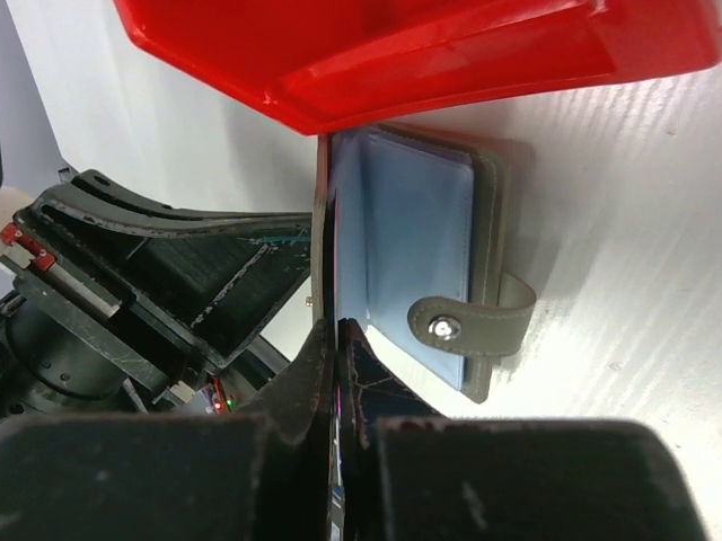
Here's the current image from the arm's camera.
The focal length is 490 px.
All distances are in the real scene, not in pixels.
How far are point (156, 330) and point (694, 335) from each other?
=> 18.9 centimetres.
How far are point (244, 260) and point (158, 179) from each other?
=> 19.5 centimetres.
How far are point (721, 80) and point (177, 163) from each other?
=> 30.2 centimetres.
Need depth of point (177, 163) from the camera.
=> 32.9 centimetres.
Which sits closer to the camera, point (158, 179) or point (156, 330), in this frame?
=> Point (156, 330).
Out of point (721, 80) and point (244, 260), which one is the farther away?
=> Point (244, 260).
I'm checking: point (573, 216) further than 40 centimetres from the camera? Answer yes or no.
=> No.
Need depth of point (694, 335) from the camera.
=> 14.0 centimetres.
